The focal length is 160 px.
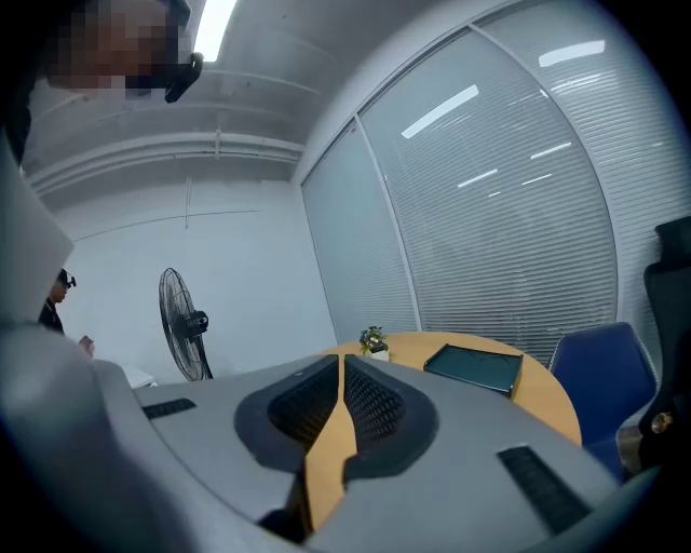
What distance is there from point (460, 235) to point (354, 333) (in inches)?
51.16

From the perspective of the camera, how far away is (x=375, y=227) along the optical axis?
3.922 ft

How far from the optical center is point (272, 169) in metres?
2.140

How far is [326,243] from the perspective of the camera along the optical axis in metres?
1.762

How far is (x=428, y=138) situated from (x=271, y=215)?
6.333 ft

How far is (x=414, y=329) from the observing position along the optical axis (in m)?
1.057

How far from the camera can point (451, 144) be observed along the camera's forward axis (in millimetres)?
640

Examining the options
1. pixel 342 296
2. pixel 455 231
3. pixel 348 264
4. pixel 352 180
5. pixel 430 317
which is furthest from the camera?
pixel 342 296

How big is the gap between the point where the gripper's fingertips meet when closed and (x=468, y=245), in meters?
0.930

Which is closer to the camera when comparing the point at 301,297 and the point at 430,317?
the point at 430,317

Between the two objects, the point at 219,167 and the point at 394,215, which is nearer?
the point at 394,215

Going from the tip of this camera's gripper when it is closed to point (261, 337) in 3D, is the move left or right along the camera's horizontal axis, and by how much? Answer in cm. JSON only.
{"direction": "left", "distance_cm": 89.7}

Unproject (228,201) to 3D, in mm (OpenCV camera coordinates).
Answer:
(-1442, -953, 1735)

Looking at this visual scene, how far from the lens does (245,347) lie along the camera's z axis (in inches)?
62.13

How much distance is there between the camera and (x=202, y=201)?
5.101 feet

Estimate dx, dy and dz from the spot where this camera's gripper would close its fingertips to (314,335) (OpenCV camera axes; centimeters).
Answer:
(-33.1, 70.2, 188.4)

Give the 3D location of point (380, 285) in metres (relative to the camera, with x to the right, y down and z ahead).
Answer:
(0.307, 0.076, 1.255)

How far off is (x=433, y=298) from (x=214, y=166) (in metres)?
2.944

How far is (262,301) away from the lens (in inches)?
69.51

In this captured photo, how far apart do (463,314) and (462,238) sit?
0.425m

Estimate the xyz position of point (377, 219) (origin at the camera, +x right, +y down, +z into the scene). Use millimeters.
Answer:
(268, -419, 1164)

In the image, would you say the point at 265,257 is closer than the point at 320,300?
Yes

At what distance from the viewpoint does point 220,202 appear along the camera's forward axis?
1.680 metres

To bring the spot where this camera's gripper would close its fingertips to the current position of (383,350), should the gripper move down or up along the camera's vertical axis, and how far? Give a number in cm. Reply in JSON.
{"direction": "down", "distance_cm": 23.8}

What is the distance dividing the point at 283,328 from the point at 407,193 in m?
1.826

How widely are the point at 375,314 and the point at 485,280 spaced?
0.868 m

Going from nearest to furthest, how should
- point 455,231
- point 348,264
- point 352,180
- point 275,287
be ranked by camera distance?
1. point 455,231
2. point 352,180
3. point 348,264
4. point 275,287
